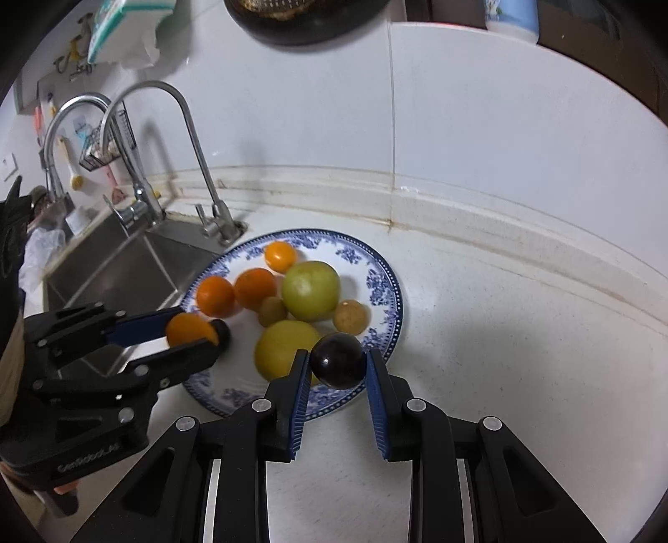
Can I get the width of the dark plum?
Approx. 2.5 cm
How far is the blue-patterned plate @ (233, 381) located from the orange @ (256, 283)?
Approx. 8.6 cm
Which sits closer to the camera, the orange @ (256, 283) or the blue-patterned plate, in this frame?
The blue-patterned plate
